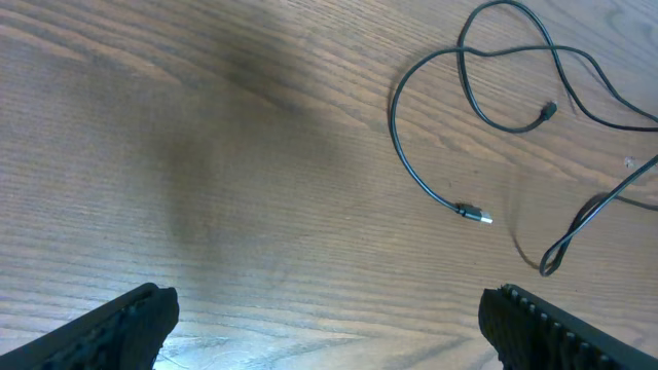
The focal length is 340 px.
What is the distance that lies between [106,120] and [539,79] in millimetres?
458

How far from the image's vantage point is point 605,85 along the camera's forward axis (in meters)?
0.46

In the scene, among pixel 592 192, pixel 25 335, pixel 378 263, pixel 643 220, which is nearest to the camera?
pixel 25 335

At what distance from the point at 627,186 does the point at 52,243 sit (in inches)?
24.52

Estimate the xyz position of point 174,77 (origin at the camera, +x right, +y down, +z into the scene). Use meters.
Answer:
(-0.119, -0.082, 0.252)

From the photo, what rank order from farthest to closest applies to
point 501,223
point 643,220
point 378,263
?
1. point 643,220
2. point 501,223
3. point 378,263

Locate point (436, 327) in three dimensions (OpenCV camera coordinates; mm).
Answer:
(96, 130, 305)

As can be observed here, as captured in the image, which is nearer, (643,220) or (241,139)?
(241,139)

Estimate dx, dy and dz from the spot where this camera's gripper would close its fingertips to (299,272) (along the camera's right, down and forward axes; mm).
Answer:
(-24, 36, 171)

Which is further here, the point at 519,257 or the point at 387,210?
the point at 519,257

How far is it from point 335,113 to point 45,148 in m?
0.21

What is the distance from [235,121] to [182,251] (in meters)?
0.11

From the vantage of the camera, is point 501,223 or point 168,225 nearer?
point 168,225

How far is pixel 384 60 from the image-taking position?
32.6 centimetres

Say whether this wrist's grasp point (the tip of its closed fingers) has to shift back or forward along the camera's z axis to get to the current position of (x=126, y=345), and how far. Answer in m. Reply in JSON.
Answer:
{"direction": "back", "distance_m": 0.017}

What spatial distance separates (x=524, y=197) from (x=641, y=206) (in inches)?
8.66

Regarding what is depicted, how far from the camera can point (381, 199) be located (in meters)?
0.30

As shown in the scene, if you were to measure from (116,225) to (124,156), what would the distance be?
48mm

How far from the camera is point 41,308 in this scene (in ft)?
0.67

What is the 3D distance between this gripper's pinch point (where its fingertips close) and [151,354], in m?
0.05

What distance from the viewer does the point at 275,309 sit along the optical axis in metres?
0.26

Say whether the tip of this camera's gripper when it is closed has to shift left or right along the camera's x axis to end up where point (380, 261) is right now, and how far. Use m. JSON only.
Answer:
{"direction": "right", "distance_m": 0.044}

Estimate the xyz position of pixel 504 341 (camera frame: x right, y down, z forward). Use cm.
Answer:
(4.7, 4.2, 9.0)

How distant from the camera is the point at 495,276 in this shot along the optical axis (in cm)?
33.9

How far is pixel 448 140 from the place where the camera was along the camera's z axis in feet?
1.12

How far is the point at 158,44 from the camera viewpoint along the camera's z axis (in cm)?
25.1

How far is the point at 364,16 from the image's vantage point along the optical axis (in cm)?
32.5
